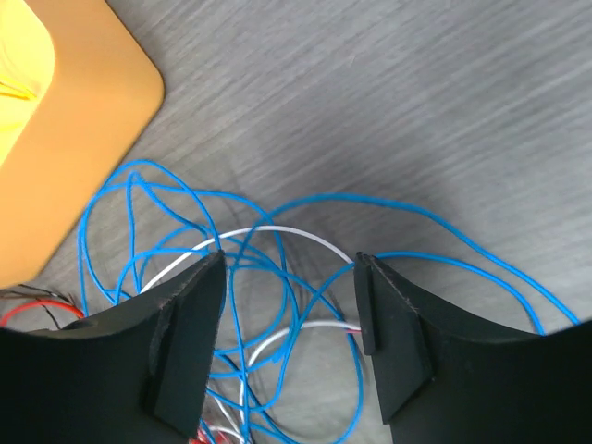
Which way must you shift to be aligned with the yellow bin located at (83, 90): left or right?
left
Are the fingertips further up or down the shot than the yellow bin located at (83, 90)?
down
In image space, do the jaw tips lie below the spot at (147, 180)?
yes
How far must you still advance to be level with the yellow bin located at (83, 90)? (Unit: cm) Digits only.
5.0
